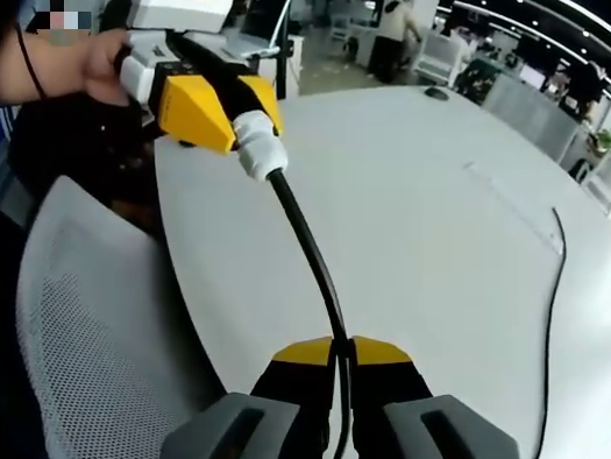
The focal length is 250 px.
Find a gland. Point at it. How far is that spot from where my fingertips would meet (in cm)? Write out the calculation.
Where the fingertips would meet: at (340, 331), depth ≈ 12.5 cm
Gland: at (256, 149), depth ≈ 9.4 cm
Ahead = object depth − fingertip depth = 9.4 − 12.5 = -3.1 cm
Right of the fingertips ≈ -3.5 cm
Down from the fingertips ≈ -9.0 cm
Straight-line distance = √(ahead² + right² + down²) = √((-3.1)² + (-3.5)² + (-9.0)²) = 10.1 cm
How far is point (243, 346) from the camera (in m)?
0.21
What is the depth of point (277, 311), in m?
0.25
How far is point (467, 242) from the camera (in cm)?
34.2
